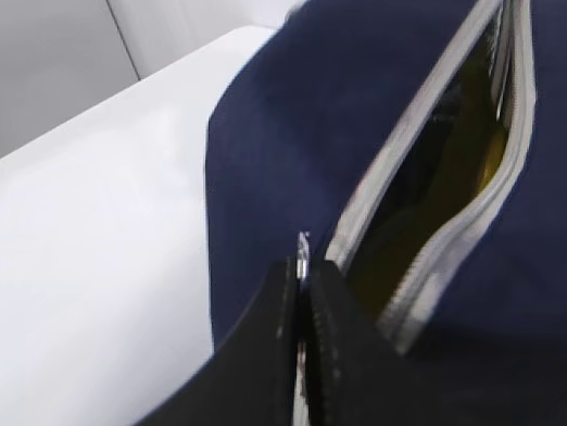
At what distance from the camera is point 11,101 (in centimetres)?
100.2

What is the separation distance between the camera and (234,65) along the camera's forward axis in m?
0.70

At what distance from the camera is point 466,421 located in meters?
0.06

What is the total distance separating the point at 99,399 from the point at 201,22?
0.69 meters

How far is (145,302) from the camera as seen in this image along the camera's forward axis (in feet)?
1.37

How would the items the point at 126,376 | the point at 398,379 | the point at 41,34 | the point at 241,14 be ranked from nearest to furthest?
the point at 398,379 → the point at 126,376 → the point at 241,14 → the point at 41,34

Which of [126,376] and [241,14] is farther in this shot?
[241,14]

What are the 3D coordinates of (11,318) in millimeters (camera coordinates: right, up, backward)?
(-215, -83, -440)

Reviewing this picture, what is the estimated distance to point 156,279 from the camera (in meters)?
0.43

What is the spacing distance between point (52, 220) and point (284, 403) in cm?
50.9

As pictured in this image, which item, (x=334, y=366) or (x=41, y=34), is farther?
(x=41, y=34)

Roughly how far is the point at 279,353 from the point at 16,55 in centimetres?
106.0

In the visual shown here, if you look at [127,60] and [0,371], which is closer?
[0,371]

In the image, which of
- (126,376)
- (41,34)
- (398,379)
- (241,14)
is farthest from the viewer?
(41,34)

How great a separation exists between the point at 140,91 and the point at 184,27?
291 mm

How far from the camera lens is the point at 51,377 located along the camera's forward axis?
38.7 cm

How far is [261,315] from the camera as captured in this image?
0.09 m

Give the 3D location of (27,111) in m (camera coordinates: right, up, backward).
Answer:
(-0.484, 0.194, -1.030)

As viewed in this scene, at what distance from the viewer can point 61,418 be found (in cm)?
36.0

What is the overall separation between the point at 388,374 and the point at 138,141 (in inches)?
22.20

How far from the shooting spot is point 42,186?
1.892ft

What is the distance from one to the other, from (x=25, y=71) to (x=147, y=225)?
678 millimetres

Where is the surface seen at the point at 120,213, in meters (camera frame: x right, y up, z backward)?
(-0.153, 0.000, -0.509)
